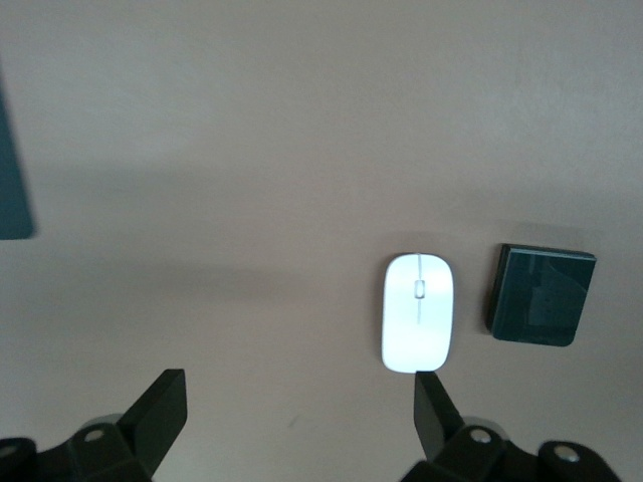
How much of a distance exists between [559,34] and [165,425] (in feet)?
1.156

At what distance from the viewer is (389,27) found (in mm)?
294

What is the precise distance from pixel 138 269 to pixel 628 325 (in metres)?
0.440

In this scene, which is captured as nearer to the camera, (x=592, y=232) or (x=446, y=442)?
(x=446, y=442)

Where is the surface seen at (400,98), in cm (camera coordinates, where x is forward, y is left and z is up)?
(30.5, -6.0, 11.5)

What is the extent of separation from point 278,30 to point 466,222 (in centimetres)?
21.5

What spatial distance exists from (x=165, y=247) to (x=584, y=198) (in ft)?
1.174

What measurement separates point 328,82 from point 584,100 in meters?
0.198

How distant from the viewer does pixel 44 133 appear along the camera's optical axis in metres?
0.329

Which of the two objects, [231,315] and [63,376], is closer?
[231,315]

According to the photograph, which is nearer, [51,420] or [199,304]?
[199,304]

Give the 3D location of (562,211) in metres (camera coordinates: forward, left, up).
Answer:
(0.318, -0.195, 0.028)

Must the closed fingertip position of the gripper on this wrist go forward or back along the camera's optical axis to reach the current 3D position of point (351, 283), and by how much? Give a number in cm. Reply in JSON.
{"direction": "forward", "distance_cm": 18.1}

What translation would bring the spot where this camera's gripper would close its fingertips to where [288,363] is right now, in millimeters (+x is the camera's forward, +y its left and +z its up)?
(203, 24, -49)

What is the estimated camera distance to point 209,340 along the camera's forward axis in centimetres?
36.7

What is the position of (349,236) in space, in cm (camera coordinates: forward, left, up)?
(33.5, -2.1, 0.8)

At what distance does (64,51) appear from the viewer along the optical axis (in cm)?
31.2

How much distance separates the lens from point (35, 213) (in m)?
0.347

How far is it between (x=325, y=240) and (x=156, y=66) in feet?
0.644

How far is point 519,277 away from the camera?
0.321 meters

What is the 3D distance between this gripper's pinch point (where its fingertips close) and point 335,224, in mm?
188

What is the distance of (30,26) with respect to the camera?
1.013 feet

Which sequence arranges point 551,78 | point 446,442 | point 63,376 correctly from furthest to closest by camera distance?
point 63,376 → point 551,78 → point 446,442

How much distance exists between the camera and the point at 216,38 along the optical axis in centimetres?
30.3

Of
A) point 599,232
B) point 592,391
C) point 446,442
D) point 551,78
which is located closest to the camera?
point 446,442

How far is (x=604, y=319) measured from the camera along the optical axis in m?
0.339

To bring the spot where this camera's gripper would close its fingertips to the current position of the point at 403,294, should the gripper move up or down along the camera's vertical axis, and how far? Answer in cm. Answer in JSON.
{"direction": "up", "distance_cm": 2.2}
